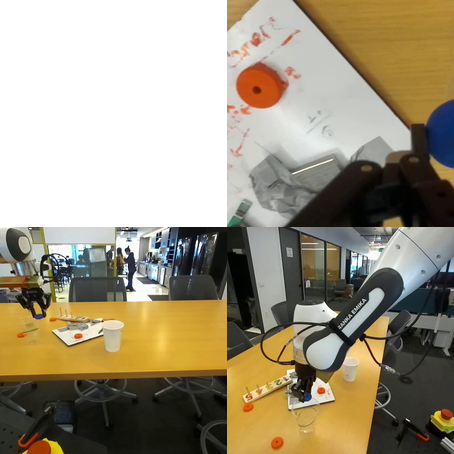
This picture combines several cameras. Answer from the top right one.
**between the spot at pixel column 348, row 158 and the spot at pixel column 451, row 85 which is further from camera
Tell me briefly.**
Probably the spot at pixel column 348, row 158.

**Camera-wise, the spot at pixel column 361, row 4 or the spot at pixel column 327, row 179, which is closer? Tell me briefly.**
Should be the spot at pixel column 361, row 4.

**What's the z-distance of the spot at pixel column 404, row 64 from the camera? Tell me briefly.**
About 263mm from the camera.

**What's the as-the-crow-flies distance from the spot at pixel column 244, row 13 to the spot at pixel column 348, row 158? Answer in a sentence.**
The distance is about 155mm.

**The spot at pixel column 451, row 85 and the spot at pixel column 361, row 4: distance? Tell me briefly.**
Roughly 101mm.

